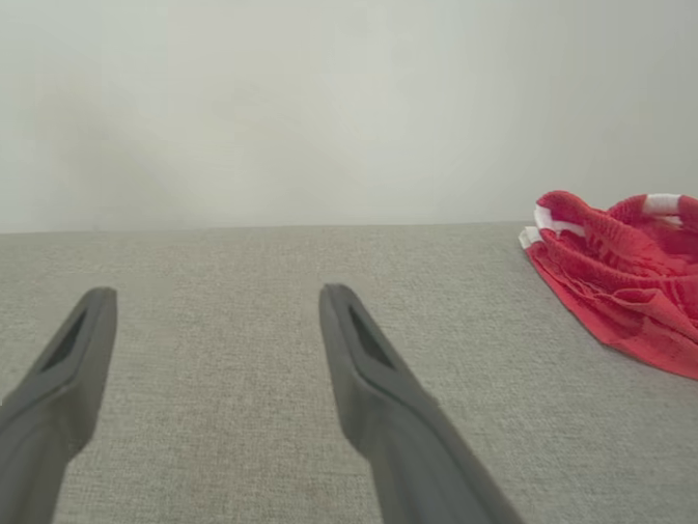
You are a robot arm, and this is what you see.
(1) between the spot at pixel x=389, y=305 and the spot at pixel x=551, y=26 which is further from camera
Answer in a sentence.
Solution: From the camera's viewpoint, the farther of the spot at pixel x=389, y=305 and the spot at pixel x=551, y=26 is the spot at pixel x=551, y=26.
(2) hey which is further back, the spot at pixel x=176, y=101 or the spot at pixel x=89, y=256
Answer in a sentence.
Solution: Between the spot at pixel x=89, y=256 and the spot at pixel x=176, y=101, the one that lies farther from the camera is the spot at pixel x=176, y=101.
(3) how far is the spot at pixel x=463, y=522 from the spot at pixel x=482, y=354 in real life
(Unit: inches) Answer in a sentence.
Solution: Measured point to point, the spot at pixel x=482, y=354 and the spot at pixel x=463, y=522 are 8.5 inches apart.
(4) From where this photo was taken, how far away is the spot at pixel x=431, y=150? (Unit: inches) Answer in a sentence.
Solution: The camera sees the spot at pixel x=431, y=150 at a depth of 22.3 inches.
